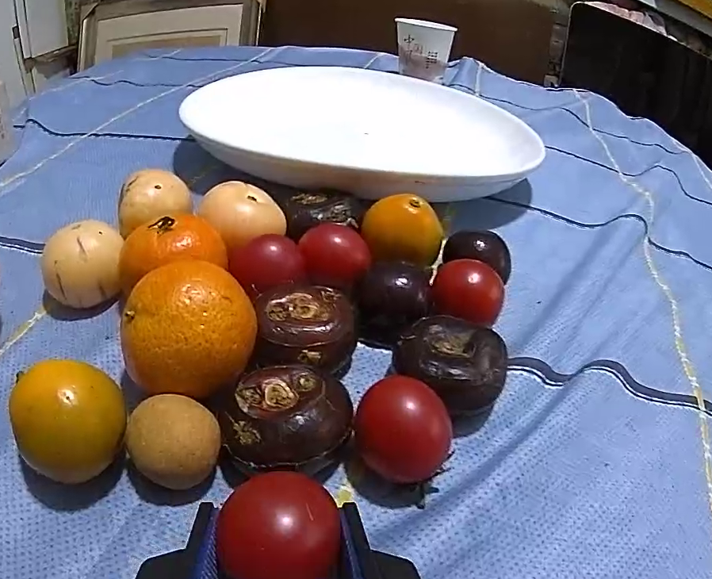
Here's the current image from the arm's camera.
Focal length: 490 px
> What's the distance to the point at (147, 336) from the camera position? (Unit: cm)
~13.4 centimeters
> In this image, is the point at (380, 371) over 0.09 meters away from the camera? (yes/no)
yes
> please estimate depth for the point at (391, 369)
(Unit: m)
~0.171 meters
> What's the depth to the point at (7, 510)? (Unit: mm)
~111 millimeters
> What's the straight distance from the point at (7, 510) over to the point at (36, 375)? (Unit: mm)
~47 millimeters
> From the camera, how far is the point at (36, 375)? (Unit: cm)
~11.6 centimeters
